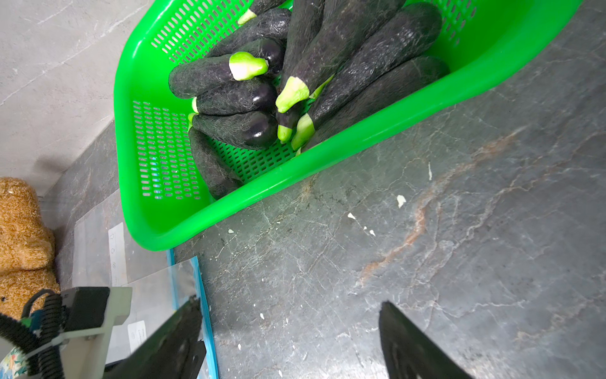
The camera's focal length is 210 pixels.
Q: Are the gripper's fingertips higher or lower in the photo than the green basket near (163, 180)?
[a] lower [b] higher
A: [a] lower
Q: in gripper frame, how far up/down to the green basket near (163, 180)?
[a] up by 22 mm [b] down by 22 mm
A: [b] down by 22 mm
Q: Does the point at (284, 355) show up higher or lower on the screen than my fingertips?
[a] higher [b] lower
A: [b] lower
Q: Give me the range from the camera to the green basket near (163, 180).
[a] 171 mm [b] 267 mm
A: [b] 267 mm
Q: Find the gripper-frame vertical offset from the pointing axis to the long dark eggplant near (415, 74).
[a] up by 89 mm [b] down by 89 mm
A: [a] up by 89 mm
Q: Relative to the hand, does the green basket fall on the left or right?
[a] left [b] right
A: [a] left
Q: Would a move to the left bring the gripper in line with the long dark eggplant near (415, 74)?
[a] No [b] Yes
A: [a] No
